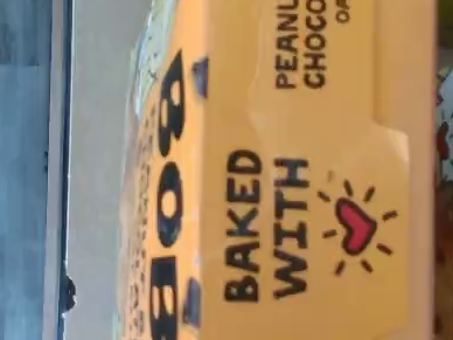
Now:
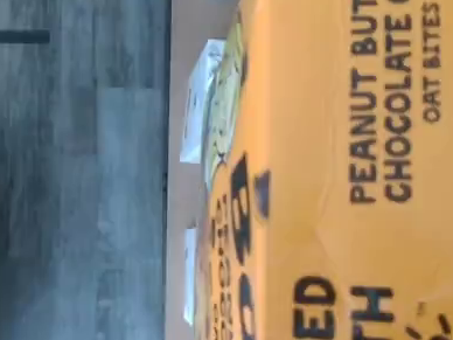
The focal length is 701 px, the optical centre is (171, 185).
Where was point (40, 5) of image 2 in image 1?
out of view
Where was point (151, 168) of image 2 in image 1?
[34, 149]
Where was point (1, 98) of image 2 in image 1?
out of view
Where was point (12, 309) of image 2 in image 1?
out of view
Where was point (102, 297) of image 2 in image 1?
out of view
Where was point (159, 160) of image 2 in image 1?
[43, 140]
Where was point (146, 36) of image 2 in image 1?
[30, 12]
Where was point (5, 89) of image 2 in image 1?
out of view
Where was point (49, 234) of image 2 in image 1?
out of view
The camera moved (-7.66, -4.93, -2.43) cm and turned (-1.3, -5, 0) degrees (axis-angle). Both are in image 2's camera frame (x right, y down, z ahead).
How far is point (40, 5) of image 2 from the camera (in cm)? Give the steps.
Same point in image 1: out of view, so can't triangulate
Depth by eye: about 103.3 cm
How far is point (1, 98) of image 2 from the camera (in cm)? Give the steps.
Same point in image 1: out of view, so can't triangulate
Depth by eye: about 101.8 cm
